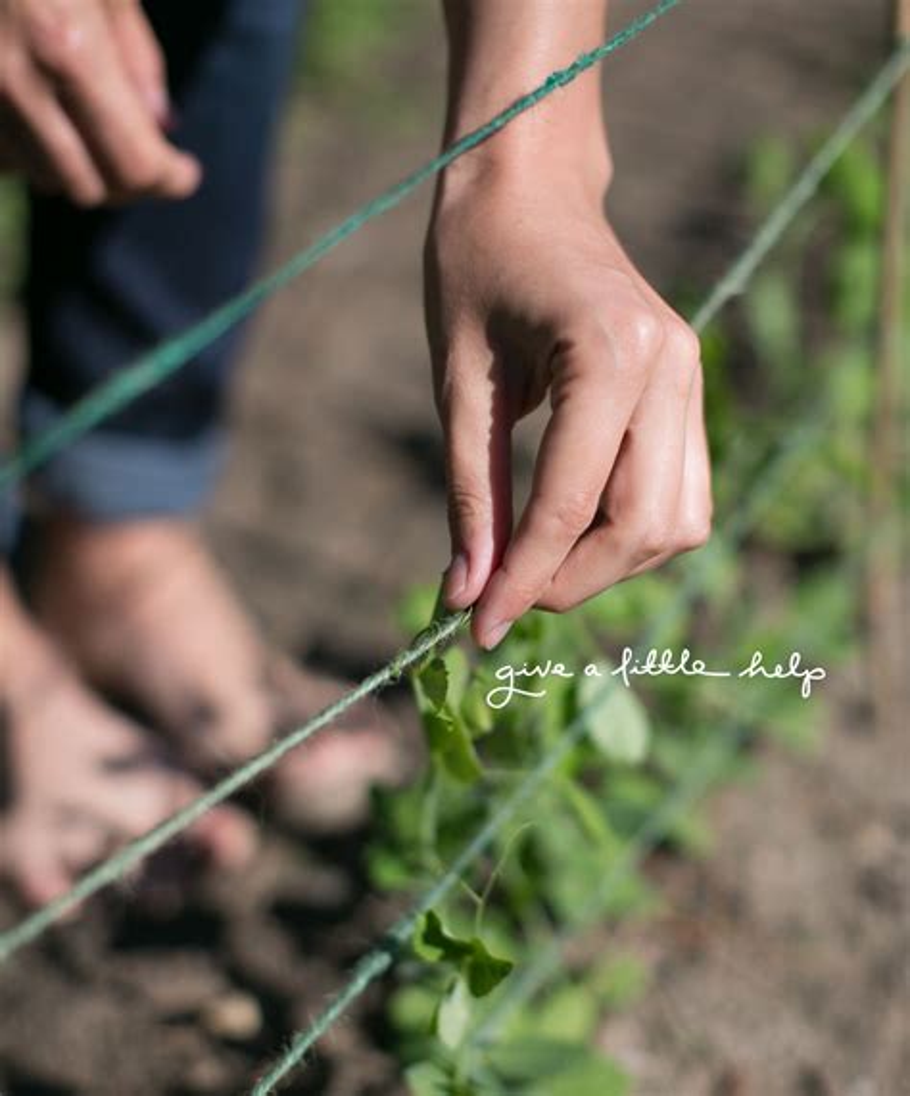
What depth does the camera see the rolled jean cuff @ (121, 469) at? Somewhere near 1.30 m.
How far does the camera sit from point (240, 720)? 1.31 m.
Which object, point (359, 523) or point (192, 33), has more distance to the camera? It would be point (359, 523).
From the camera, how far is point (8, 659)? About 1.28 m from the camera.
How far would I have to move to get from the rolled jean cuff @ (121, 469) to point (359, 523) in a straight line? I get 0.31 m.
